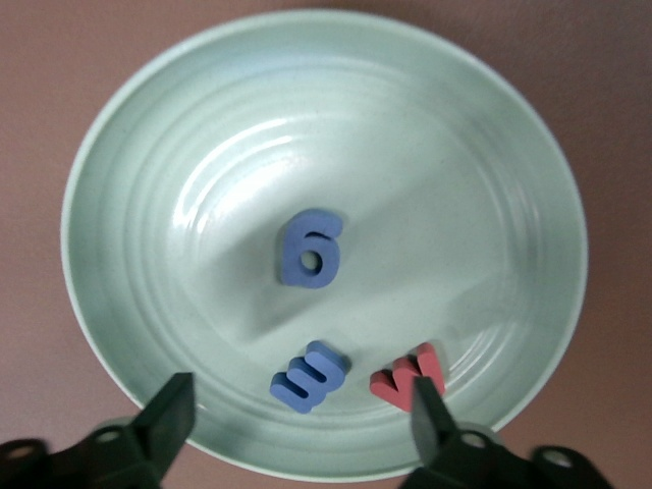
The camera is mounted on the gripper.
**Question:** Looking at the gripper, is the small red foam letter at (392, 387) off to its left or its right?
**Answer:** I'd say right.

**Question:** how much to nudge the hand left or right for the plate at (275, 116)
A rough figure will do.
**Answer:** Probably 0.01 m to the left.

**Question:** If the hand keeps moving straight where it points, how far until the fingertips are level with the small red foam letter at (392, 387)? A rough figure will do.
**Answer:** Approx. 0.02 m.

